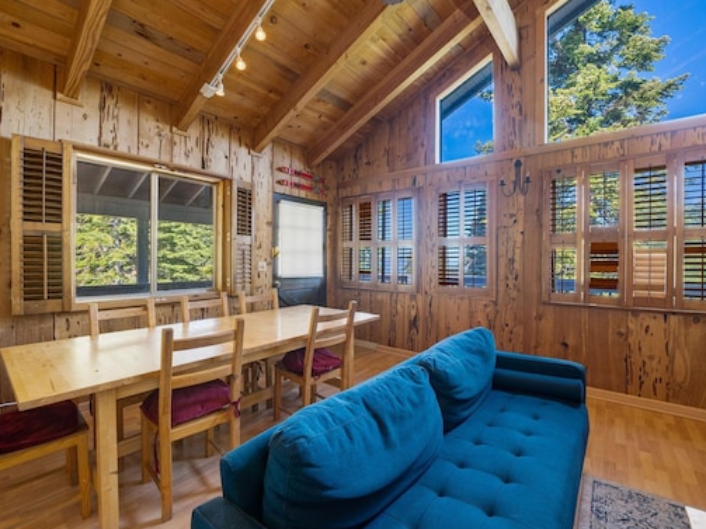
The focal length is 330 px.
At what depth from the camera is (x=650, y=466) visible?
197 cm

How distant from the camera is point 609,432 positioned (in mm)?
2357

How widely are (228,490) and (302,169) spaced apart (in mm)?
4241

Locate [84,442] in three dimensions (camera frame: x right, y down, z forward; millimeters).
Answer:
(-1319, 879, 1768)

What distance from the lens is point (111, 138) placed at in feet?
10.2

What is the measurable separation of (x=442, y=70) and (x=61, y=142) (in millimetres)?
3944

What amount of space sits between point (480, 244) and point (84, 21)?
12.5 ft

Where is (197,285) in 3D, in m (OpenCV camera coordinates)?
(-1.74, 0.22, 3.87)

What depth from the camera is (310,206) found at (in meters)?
4.90

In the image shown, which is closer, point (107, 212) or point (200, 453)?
point (200, 453)

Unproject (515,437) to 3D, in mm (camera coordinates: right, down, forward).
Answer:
(769, 803, 1518)

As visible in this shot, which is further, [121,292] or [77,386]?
[121,292]

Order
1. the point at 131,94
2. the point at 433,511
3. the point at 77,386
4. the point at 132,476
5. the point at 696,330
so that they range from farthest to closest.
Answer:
the point at 131,94 > the point at 696,330 > the point at 132,476 > the point at 77,386 > the point at 433,511

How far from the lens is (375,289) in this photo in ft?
15.2

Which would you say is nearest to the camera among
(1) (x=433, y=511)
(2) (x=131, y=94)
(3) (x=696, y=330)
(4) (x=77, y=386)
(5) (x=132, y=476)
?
(1) (x=433, y=511)

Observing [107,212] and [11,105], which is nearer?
[11,105]

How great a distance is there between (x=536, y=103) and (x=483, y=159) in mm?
731

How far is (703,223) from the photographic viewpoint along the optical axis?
244 cm

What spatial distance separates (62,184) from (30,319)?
109 cm

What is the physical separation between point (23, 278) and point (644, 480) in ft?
14.5

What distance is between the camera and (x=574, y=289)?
9.92 ft

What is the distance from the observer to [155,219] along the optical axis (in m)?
3.44

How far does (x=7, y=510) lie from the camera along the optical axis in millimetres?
1853
